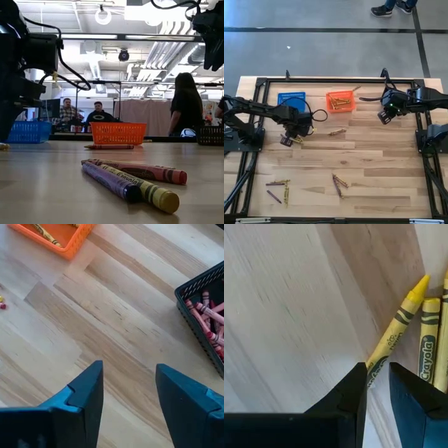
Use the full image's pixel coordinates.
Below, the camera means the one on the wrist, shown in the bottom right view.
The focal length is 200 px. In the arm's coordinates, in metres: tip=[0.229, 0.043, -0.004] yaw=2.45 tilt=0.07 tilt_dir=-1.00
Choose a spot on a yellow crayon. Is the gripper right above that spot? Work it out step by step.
Yellow crayon: at (400, 320)
Spot straight below the gripper: (379, 371)
Error right in the image ≈ 0.009 m
Error up in the image ≈ 0.028 m
Image right, in the arm's axes = (cos(yaw), sin(yaw)) = (cos(2.45), sin(2.45)) = (-0.770, 0.638)
Image up, in the arm's axes = (-sin(yaw), cos(yaw)) = (-0.638, -0.770)
Move = error right × image right + error up × image up = 0.009 × (-0.770, 0.638) + 0.028 × (-0.638, -0.770) = (-0.025, -0.016) m
Target = tip + move = (0.229, 0.043) + (-0.025, -0.016) = (0.204, 0.027) m
Distance to move = √((-0.025)² + (-0.016)²) = 0.030 m
Lined up (within 0.02 m)? 0.030 ≥ 0.02, so no
